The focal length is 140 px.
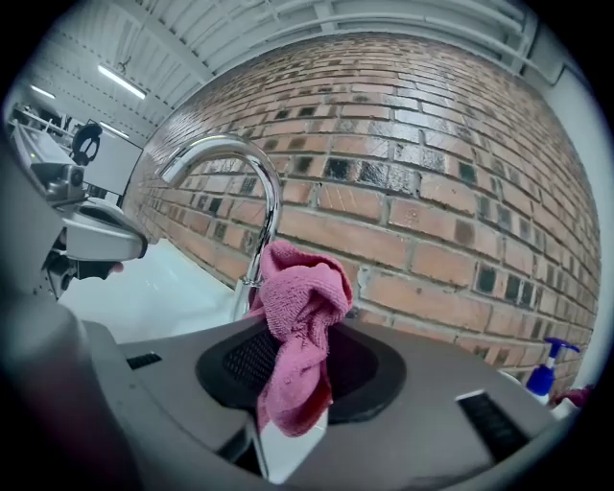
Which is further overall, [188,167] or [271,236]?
[271,236]

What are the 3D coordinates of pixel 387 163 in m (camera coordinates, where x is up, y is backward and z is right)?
(0.147, -0.220, 0.150)

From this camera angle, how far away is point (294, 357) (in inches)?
2.95

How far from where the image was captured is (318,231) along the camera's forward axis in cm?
24.4

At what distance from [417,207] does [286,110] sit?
1.391 feet

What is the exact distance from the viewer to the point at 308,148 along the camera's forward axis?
0.914 ft

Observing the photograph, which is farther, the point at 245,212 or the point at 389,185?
the point at 245,212

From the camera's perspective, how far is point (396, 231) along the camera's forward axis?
202 mm

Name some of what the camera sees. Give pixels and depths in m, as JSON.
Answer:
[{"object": "pink cloth", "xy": [299, 331], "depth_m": 0.082}, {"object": "faucet", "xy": [271, 199], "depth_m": 0.175}]

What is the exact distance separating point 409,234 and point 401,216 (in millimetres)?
31

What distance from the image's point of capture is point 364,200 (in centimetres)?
22.6

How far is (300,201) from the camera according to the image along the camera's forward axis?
0.867 ft

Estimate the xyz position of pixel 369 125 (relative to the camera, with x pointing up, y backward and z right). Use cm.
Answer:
(25.5, -24.0, 14.1)

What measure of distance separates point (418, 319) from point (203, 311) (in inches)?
14.65

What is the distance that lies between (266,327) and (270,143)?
397 millimetres

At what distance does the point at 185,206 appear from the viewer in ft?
1.35

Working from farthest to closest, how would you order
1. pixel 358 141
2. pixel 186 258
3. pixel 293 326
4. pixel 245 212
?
pixel 186 258
pixel 245 212
pixel 358 141
pixel 293 326

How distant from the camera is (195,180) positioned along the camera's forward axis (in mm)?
419
